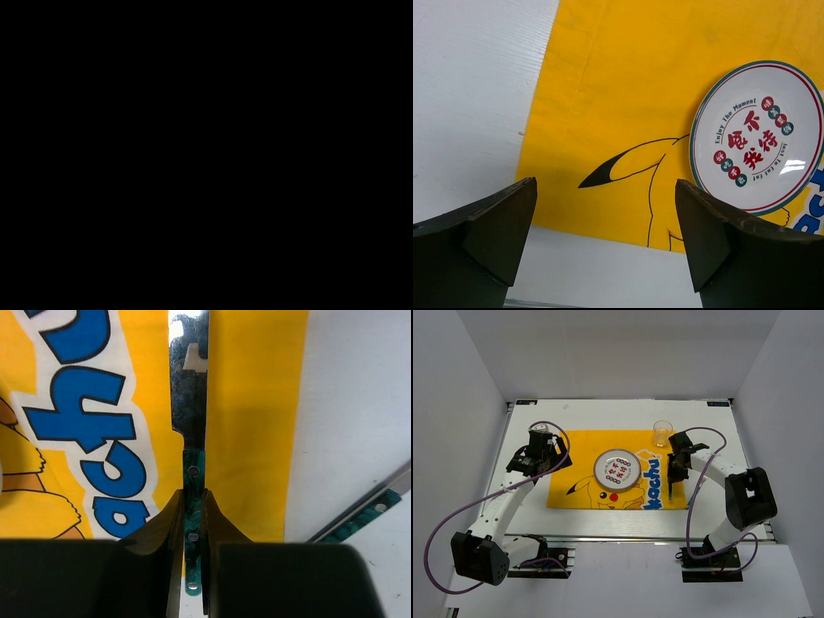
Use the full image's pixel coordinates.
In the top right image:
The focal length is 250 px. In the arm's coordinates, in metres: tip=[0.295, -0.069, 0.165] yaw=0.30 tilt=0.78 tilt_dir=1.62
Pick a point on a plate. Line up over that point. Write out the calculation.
Plate: at (759, 134)
Where the gripper would land: (579, 153)
Gap right in the picture ≈ 0.240 m
Gap up in the picture ≈ 0.020 m
Picture right, in the arm's axes = (cos(yaw), sin(yaw)) = (cos(0.30), sin(0.30)) = (0.955, 0.296)
Picture up, in the arm's axes = (-sin(yaw), cos(yaw)) = (-0.296, 0.955)
Move = gap right × picture right + gap up × picture up = 0.240 × (0.955, 0.296) + 0.020 × (-0.296, 0.955) = (0.223, 0.090) m
Target = tip + move = (0.295, -0.069) + (0.223, 0.090) = (0.518, 0.021) m
Length of the move = √(0.223² + 0.090²) = 0.240 m
Already lined up (within 0.02 m)? 0.240 ≥ 0.02, so no
